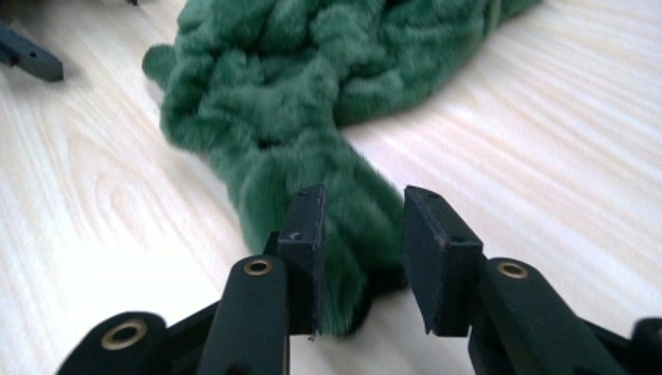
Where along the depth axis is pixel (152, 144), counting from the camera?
18.1 cm
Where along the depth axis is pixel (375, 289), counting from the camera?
12.6 cm
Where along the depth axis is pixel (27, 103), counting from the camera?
20.2 cm
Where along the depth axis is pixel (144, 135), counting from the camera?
18.4 cm
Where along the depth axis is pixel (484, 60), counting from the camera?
19.8 cm
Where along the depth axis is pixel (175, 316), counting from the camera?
13.6 cm
